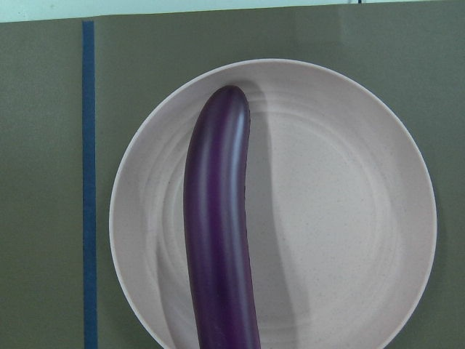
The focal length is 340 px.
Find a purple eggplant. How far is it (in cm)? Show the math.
Location: (216, 247)
Edge pixels: (184, 220), (245, 217)
Size in pixels = √((245 − 184)² + (220 − 217)²) = 61 px
Actual size ≈ 4.1 cm
Depth = focal length × actual size ÷ size in pixels = 340 × 4.1 ÷ 61 = 22.9 cm
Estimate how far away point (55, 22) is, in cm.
28.3
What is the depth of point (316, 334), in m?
0.246
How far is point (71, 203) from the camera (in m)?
0.264
